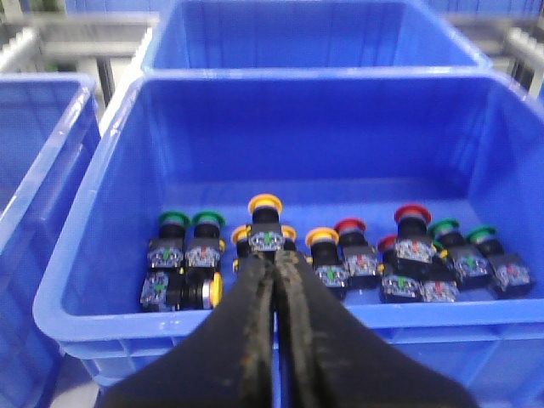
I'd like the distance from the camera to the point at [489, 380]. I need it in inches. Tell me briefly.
The point at [489, 380] appears at a camera distance of 12.4 in.
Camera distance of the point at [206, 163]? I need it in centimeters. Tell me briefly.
The distance between the lens and the point at [206, 163] is 54.7 cm.
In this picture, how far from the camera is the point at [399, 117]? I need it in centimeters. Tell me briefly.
From the lens, the point at [399, 117] is about 51.7 cm away.
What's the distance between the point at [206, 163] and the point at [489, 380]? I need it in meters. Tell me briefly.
The Euclidean distance from the point at [206, 163] to the point at [489, 380] measures 0.383 m.
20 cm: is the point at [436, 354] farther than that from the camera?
yes
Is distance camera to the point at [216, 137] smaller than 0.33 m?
no
